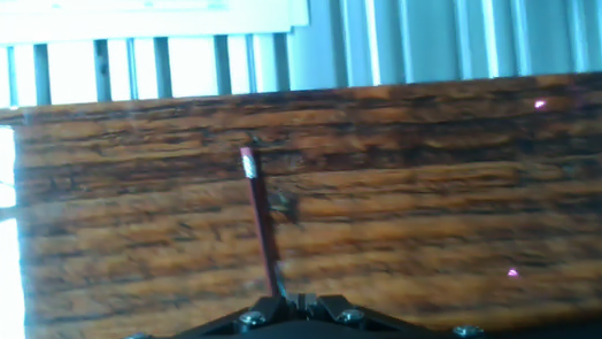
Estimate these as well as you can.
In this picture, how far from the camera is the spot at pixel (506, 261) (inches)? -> Approx. 13.6in
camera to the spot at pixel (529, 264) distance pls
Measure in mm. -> Approx. 345mm
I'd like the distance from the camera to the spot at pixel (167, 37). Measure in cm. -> Approx. 34.7cm
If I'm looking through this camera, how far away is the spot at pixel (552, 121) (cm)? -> Approx. 34.5cm
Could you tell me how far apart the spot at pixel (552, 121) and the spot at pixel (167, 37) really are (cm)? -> Approx. 26.4cm
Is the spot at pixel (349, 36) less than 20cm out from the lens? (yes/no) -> No
